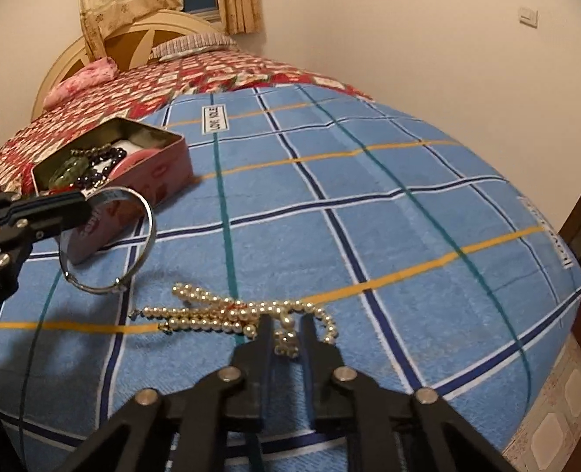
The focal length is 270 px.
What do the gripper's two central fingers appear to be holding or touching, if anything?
Possibly a strand of beads
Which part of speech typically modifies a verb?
An adverb typically modifies a verb.
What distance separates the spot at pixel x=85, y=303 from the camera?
14.5 centimetres
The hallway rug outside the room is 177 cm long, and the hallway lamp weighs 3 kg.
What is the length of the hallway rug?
The hallway rug is 177 cm long.
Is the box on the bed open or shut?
The box is open, and its contents are visible from above.
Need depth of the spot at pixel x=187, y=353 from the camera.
12.7 centimetres
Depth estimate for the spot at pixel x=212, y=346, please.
13.1 centimetres
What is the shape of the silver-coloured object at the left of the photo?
A circular ring
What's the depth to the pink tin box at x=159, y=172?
21.0 centimetres
